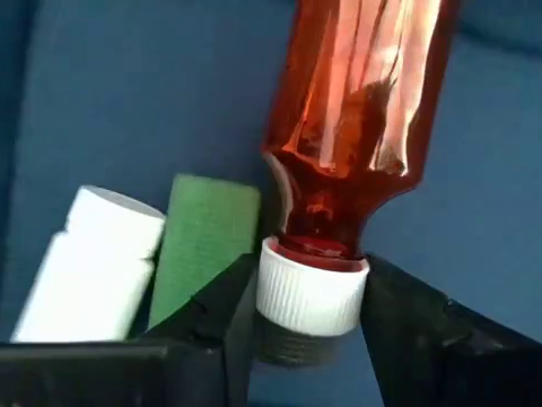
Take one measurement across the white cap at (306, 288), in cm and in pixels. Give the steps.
Actual size ≈ 2.6 cm
Endpoints: (259, 280), (361, 299)
Size in the image = √((361 - 259)² + (299 - 280)²) = 104 px
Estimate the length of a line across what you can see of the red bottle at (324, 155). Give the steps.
Actual size ≈ 4.1 cm
Endpoints: (264, 142), (420, 176)
Size in the image = √((420 - 264)² + (176 - 142)²) = 160 px
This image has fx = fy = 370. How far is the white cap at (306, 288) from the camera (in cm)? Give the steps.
Distance from the camera = focal length × actual size / size in the image = 370 × 2.6 / 104 = 9.2 cm
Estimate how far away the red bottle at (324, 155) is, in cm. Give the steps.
Distance from the camera = focal length × actual size / size in the image = 370 × 4.1 / 160 = 9.5 cm
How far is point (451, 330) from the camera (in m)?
0.06
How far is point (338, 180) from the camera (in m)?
0.09
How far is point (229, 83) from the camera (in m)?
0.16
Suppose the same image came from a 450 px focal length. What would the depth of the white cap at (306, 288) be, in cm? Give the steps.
Distance from the camera = focal length × actual size / size in the image = 450 × 2.6 / 104 = 11.2 cm
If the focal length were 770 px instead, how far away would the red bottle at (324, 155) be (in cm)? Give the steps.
Distance from the camera = focal length × actual size / size in the image = 770 × 4.1 / 160 = 19.7 cm
